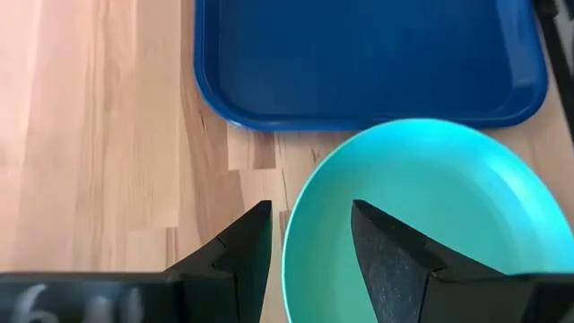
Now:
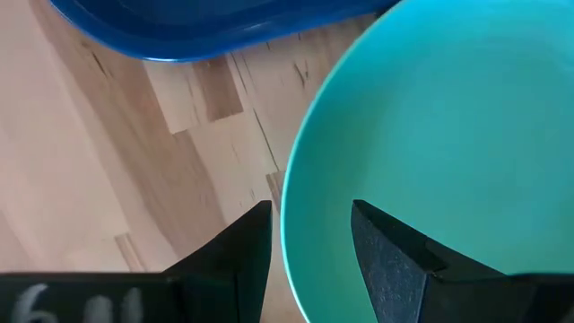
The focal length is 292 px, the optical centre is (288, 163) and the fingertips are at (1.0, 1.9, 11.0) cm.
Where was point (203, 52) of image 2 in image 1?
[262, 127]
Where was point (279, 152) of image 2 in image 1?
[291, 198]
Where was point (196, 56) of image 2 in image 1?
[258, 129]
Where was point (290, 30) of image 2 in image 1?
[313, 128]
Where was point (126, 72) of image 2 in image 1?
[216, 129]
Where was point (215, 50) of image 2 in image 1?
[269, 128]
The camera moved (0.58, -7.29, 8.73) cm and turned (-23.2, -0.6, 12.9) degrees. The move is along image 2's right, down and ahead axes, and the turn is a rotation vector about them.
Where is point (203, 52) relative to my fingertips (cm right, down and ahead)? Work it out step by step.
Match in image 1: (262, 127)
Lens distortion: small
Without the rotation = (262, 127) rotated by (23.2, 0.6, -12.9) degrees = (239, 2)
Disparity in y = 2 − 52 = -50 px
Pixels from centre = 2 − 163 = -161 px
Depth = (focal length × move down − pixels from centre × move ahead) ÷ disparity = (292 × (-7.29) − (-161) × 8.73) ÷ (-50) = (-2128.68 − (-1405.53)) ÷ (-50) = -723.15 ÷ (-50) = 14.5 cm
Right of the camera = (x − centre x) × depth ÷ focal length = (203 − 288) × 14.5 ÷ 292 = -4.2 cm
Down from the camera = (y − centre y) × depth ÷ focal length = (52 − 163) × 14.5 ÷ 292 = -5.5 cm
From the fingertips = (right, down, depth) − fingertips = (-4.2, -5.5, 14.5) − (1.0, 1.9, 11.0) = (-5.2, -7.4, 3.5) cm
Between the fingers? no
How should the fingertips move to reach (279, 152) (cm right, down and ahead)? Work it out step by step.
Match in image 1: (291, 198)
Lens distortion: small
Without the rotation = (291, 198) rotated by (23.2, 0.6, -12.9) degrees = (288, 76)
Disparity in y = 76 − 152 = -76 px
Pixels from centre = 76 − 163 = -87 px
Depth = (focal length × move down − pixels from centre × move ahead) ÷ disparity = (292 × (-7.29) − (-87) × 8.73) ÷ (-76) = (-2128.68 − (-759.51)) ÷ (-76) = -1369.17 ÷ (-76) = 18.0 cm
Right of the camera = (x − centre x) × depth ÷ focal length = (279 − 288) × 18.0 ÷ 292 = -0.6 cm
Down from the camera = (y − centre y) × depth ÷ focal length = (152 − 163) × 18.0 ÷ 292 = -0.7 cm
From the fingertips = (right, down, depth) − fingertips = (-0.6, -0.7, 18.0) − (1.0, 1.9, 11.0) = (-1.6, -2.6, 7.0) cm
Between the fingers? no
